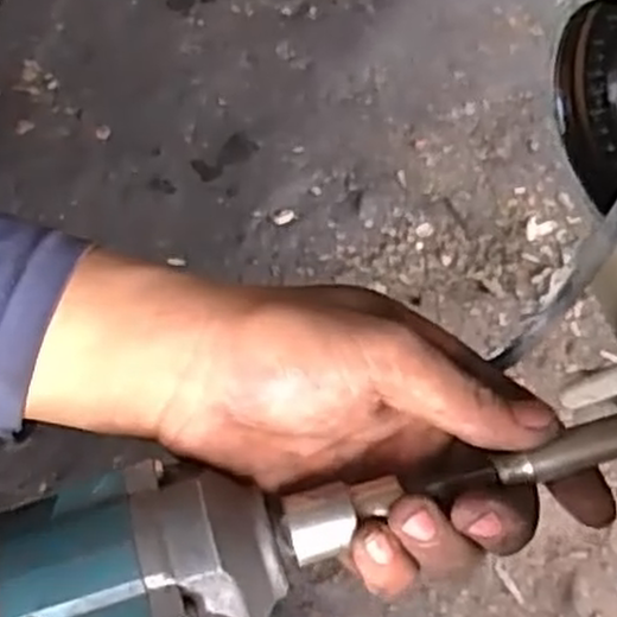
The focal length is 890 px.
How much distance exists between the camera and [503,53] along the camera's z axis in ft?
2.310

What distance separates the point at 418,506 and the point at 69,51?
0.539 metres

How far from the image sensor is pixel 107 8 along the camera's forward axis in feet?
2.287

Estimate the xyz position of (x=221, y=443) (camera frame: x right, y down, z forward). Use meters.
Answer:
(-0.028, 0.042, 0.284)

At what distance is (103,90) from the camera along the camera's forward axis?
26.52 inches

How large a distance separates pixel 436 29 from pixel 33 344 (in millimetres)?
512

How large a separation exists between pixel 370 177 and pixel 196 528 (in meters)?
0.434

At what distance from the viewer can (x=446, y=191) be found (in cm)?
65.2

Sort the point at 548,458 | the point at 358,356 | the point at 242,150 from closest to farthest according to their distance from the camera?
the point at 358,356 < the point at 548,458 < the point at 242,150

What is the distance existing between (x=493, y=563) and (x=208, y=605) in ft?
1.121

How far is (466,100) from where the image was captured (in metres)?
0.686

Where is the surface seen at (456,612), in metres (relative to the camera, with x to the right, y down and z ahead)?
(0.085, 0.178, 0.549)

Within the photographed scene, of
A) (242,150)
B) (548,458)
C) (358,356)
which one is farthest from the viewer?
(242,150)

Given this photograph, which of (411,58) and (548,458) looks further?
(411,58)

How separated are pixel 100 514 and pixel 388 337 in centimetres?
10.2

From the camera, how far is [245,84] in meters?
0.678

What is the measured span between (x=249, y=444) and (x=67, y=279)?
8.0cm

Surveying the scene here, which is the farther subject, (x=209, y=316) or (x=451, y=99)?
(x=451, y=99)

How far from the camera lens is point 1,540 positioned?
265 mm

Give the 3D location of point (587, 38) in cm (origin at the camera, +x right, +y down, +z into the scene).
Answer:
(8.9, -8.6, 28.7)

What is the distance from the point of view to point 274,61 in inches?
27.18

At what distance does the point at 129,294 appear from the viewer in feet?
0.938

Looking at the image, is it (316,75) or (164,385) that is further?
(316,75)
